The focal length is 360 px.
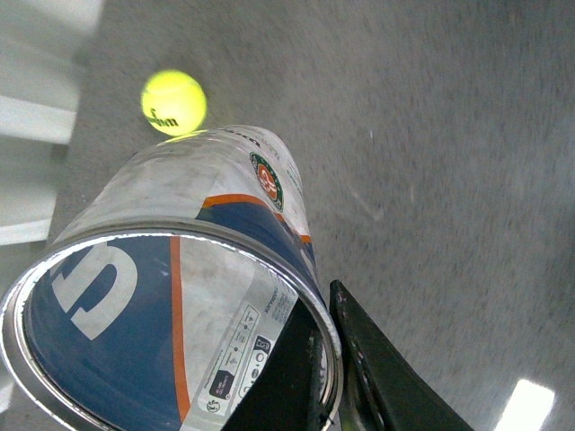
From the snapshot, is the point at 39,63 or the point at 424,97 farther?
the point at 39,63

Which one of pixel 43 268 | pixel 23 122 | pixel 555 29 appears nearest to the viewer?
pixel 43 268

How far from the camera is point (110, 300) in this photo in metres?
0.110

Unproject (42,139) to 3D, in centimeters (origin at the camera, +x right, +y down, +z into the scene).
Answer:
(-31.7, -10.5, 46.1)

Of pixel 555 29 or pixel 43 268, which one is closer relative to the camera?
pixel 43 268

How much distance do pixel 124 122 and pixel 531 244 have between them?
485 millimetres

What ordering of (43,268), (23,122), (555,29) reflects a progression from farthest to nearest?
(23,122)
(555,29)
(43,268)

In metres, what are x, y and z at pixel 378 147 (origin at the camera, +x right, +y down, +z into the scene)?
(0.095, -0.076, 0.371)

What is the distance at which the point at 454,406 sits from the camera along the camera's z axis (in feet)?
1.186

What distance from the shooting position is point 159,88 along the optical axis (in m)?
0.380

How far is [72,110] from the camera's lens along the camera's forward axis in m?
0.481

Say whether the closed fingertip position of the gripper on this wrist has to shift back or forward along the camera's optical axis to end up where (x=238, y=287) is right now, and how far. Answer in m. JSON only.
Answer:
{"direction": "forward", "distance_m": 0.035}

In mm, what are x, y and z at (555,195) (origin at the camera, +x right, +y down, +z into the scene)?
(247, -23, 327)

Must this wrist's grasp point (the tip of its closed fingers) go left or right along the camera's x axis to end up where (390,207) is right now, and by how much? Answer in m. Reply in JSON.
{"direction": "right", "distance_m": 0.097}

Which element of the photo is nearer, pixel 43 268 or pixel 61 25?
pixel 43 268

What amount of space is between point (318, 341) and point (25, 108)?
1.613ft

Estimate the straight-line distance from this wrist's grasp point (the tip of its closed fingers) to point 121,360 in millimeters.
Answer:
62

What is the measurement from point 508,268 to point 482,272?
2.3 cm

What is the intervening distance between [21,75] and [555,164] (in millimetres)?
571

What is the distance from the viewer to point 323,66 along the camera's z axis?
38.4 centimetres

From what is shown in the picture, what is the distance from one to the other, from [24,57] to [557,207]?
589 millimetres

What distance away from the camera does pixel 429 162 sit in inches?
14.04

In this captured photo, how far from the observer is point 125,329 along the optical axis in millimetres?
111

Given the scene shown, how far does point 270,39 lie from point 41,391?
401 mm

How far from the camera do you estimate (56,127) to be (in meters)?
0.468

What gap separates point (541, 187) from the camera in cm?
33.0

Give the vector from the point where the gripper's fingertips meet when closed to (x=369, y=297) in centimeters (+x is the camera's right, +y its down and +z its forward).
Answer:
(7.9, 6.0, 27.8)
